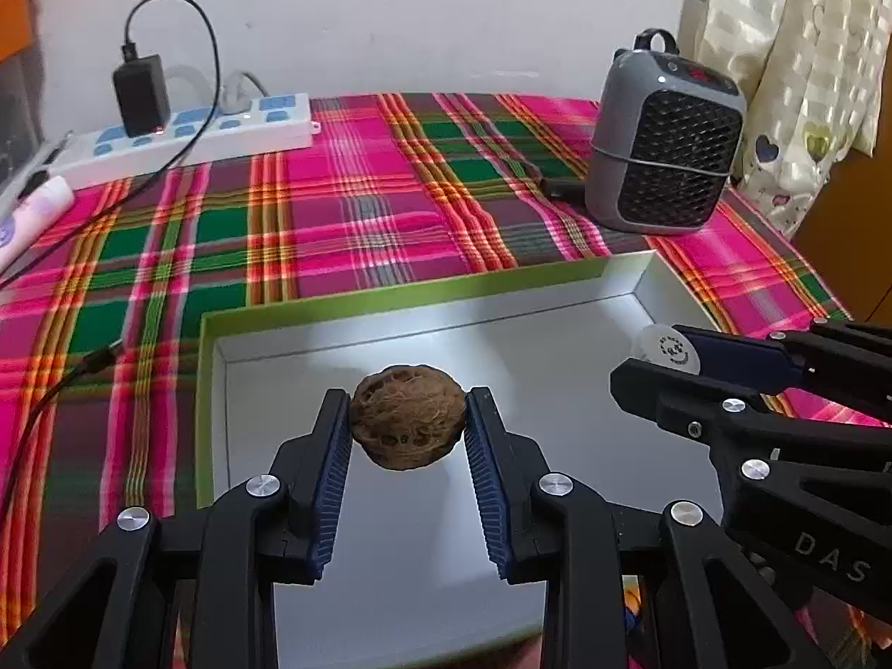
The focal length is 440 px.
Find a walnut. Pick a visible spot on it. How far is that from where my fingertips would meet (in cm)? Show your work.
Where the fingertips would meet: at (405, 403), depth: about 13.1 cm
Walnut: at (408, 411), depth: about 10.4 cm
Forward = object depth - fingertip depth = 10.4 - 13.1 = -2.7 cm
Right of the fingertips: about 0.1 cm
Down from the fingertips: about -0.5 cm
Total distance = sqrt(forward^2 + right^2 + down^2) = sqrt((-2.7)^2 + 0.1^2 + (-0.5)^2) = 2.7 cm
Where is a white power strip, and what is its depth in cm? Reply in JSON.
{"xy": [100, 157], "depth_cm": 30.0}
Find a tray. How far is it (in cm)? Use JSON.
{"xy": [408, 591], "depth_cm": 13.1}
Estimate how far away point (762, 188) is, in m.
0.583
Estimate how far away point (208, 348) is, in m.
0.171
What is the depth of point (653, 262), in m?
0.225
